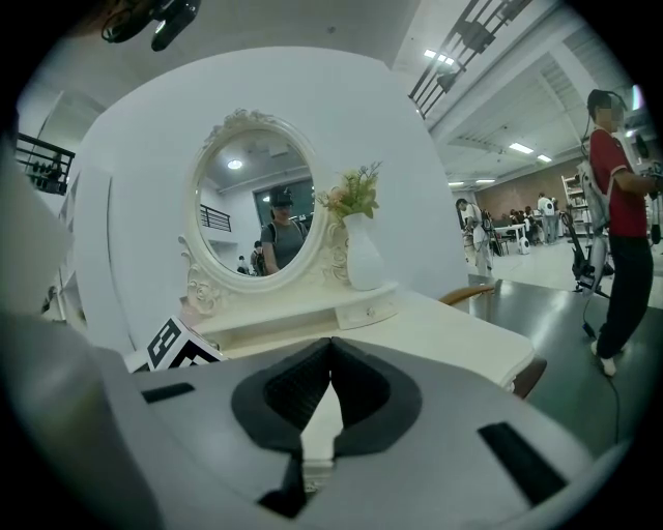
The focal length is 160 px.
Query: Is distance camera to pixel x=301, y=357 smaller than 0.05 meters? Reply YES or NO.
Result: NO
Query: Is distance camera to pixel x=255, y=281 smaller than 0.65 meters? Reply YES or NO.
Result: YES
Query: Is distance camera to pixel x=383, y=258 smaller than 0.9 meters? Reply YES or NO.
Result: YES
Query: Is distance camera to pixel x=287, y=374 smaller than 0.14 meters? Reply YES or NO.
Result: YES
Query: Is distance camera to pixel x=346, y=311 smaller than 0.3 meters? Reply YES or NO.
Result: NO
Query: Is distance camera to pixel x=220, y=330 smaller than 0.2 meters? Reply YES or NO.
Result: NO
